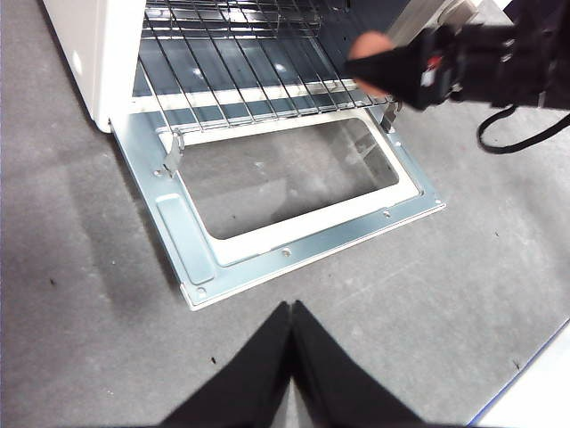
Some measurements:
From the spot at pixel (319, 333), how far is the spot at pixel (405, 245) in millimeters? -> 371
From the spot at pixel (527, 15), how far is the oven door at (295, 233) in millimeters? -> 235
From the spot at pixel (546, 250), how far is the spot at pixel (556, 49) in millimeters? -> 357
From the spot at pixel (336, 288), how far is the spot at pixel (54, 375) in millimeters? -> 231
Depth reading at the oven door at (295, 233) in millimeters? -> 343
